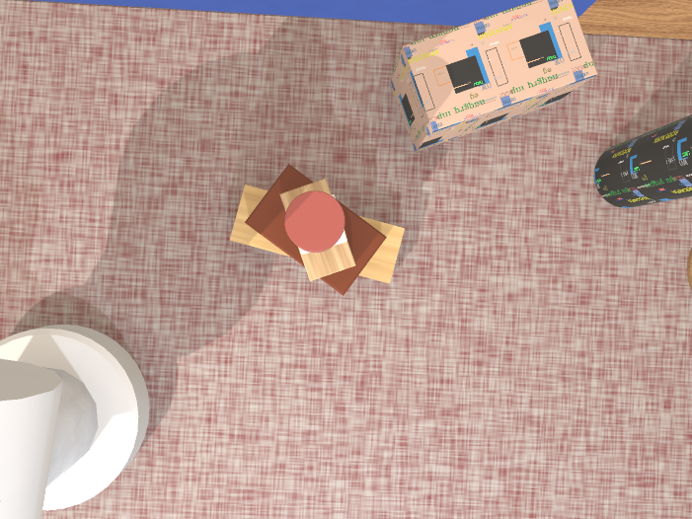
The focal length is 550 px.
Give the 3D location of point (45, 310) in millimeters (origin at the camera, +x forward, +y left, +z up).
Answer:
(438, 241, -41)

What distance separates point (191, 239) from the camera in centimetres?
44.4

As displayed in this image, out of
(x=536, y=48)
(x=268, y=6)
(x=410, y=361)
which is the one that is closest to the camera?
(x=536, y=48)

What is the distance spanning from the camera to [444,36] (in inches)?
15.01

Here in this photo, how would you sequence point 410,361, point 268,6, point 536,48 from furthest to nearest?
point 268,6
point 410,361
point 536,48

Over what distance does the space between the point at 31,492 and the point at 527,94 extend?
1.275 ft

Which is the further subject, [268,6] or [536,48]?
[268,6]

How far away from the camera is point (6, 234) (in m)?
0.437

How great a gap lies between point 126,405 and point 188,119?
22.7 centimetres

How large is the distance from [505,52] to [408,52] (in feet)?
0.223

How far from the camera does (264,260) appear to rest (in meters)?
0.447

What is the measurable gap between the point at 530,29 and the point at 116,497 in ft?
1.550

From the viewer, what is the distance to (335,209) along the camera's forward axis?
0.290 m

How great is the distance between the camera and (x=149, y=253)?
17.42 inches

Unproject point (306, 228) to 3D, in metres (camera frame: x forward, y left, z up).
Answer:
(0.289, 0.021, 0.016)

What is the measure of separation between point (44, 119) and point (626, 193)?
0.460 meters

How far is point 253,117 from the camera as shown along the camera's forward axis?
44.8cm

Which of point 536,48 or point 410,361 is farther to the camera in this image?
point 410,361

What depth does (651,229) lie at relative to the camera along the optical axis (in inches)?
18.24

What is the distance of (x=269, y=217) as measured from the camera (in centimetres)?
37.9

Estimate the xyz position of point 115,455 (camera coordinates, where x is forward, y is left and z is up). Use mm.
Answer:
(405, 171, -145)

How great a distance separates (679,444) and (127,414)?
0.444 m
